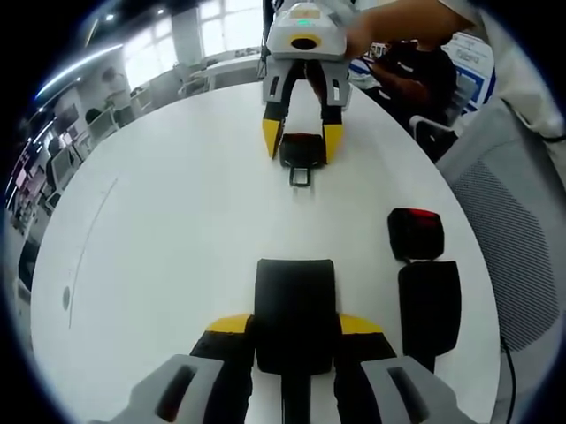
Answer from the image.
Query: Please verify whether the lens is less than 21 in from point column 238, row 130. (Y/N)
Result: Y
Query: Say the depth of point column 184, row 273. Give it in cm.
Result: approximately 14.3 cm
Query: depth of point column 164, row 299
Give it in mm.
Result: approximately 129 mm
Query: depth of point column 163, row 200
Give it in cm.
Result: approximately 19.1 cm
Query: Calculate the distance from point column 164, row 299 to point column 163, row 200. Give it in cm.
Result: approximately 12.2 cm
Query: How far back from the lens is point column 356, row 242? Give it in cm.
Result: approximately 15.7 cm
